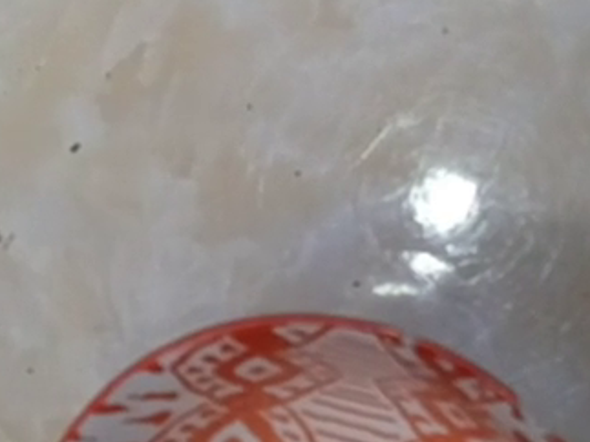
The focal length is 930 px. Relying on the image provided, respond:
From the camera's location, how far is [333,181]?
22.4cm

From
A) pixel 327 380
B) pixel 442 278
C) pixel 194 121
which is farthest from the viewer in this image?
pixel 194 121

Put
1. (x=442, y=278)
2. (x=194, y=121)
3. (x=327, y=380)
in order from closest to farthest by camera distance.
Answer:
(x=327, y=380) < (x=442, y=278) < (x=194, y=121)

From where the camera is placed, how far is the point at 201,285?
9.01 inches

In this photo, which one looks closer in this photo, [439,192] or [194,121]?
[439,192]

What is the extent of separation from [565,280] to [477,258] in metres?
0.020

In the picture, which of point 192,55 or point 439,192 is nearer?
point 439,192

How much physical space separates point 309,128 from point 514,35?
54 millimetres

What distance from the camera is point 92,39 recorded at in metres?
0.250

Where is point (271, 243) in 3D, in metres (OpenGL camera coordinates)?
(-0.006, -0.006, -0.225)

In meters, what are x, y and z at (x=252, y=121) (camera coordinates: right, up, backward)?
(-0.010, 0.025, -0.232)

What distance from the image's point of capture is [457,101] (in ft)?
0.716

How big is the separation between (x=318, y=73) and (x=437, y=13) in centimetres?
3.2

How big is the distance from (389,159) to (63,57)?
3.81 inches

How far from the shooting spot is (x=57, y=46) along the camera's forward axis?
0.253m

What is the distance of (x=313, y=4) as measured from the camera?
233mm

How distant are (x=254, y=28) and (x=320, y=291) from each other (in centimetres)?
7.0

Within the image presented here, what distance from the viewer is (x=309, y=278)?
0.221m

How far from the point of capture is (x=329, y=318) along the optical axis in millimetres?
216

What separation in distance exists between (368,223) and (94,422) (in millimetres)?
78

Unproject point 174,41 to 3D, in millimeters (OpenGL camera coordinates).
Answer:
(-31, 47, -243)

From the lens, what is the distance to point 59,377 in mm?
236

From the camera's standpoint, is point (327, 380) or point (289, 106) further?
point (289, 106)
